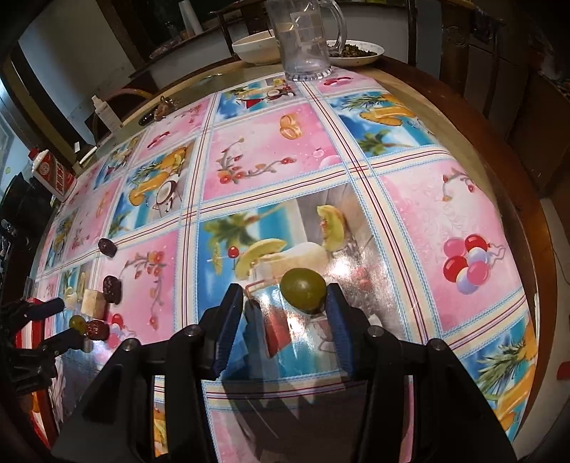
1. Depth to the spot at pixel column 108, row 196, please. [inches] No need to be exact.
10 inches
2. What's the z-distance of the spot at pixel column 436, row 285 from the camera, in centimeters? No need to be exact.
11 centimeters
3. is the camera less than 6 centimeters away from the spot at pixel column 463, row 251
no
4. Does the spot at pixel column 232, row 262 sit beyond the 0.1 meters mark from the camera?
yes
